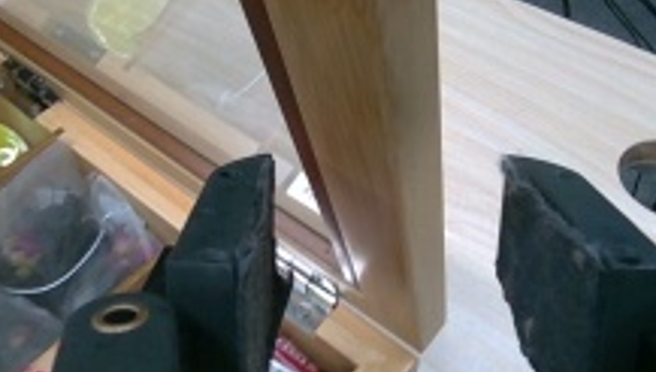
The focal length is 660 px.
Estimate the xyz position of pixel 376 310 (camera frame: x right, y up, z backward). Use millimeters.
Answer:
(13, -33, -177)

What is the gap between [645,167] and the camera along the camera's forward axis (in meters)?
0.328

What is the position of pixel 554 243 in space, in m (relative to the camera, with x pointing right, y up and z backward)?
(0.028, -0.007, -0.082)

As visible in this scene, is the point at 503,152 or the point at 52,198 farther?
the point at 503,152

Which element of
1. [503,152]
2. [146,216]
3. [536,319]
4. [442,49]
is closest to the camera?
[536,319]

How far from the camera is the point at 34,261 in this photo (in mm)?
213

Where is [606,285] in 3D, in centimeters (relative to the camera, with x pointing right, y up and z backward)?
(3.1, -1.1, -7.2)

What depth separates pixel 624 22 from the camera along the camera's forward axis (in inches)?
54.56

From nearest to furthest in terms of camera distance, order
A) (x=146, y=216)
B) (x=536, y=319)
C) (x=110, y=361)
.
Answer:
(x=110, y=361), (x=536, y=319), (x=146, y=216)

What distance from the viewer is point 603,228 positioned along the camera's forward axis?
0.259 feet

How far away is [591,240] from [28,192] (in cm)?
19.5

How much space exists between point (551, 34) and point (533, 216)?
1.069 ft

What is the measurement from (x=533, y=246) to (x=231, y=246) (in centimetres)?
4.1

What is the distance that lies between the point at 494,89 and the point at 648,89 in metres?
0.084

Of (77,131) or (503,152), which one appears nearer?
(77,131)

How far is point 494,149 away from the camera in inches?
12.83

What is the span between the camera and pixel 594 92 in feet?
1.151

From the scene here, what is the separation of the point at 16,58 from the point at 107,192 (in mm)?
79

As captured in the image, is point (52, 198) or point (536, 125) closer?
point (52, 198)

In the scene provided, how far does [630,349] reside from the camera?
0.244 ft

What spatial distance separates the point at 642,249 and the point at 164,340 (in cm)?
5.3

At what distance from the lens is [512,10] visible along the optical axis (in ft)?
1.310

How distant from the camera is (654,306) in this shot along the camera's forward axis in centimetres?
7.2
